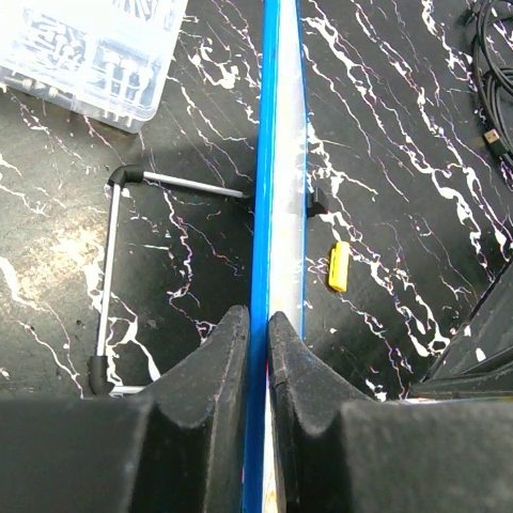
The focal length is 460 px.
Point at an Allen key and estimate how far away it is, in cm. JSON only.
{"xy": [108, 267], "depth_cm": 31.2}
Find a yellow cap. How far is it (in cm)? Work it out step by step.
Pixel: (338, 264)
Edge pixels: (336, 292), (340, 242)
Span in pixels = √((340 − 336)² + (292 − 242)²) = 50 px
True span ≈ 4.4 cm
Distance = focal length × true span / span in pixels = 460 × 4.4 / 50 = 40.5 cm
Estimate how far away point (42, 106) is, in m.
0.312
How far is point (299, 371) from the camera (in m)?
0.091
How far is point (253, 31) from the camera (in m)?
0.406
